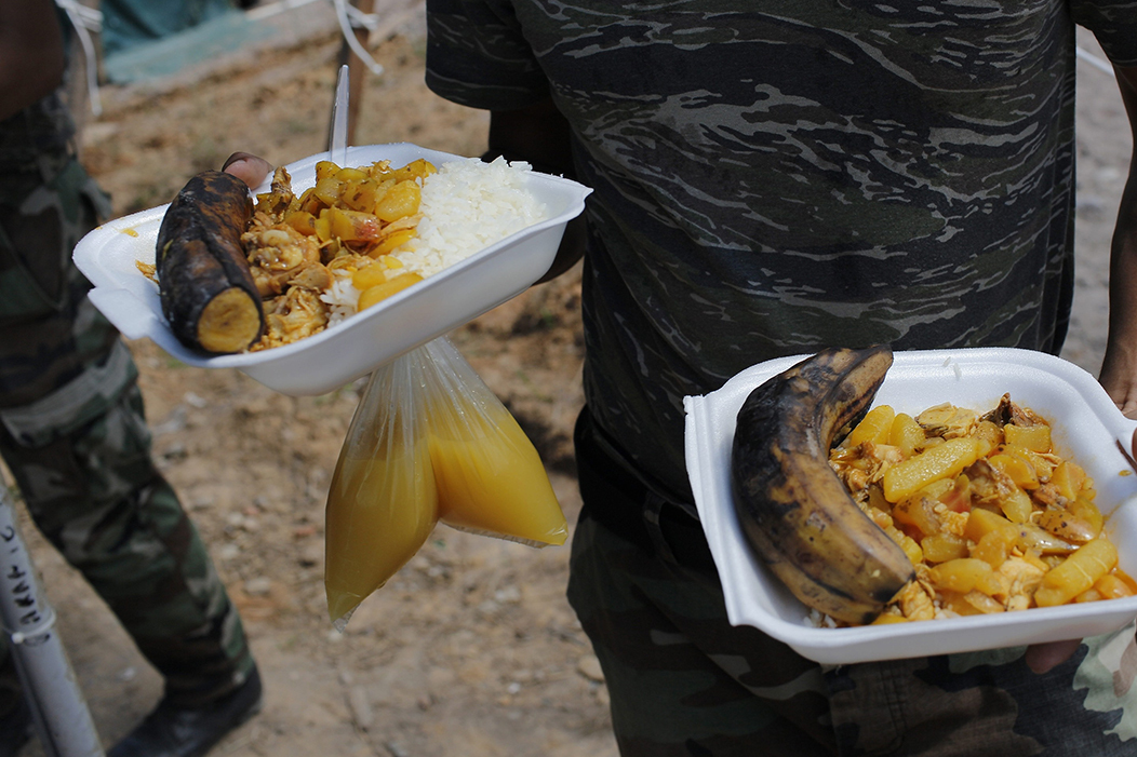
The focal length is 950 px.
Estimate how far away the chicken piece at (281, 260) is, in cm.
135.4
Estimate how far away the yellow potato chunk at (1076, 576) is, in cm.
114.8
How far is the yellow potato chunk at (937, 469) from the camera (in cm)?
127.4
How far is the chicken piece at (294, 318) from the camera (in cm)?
127.9
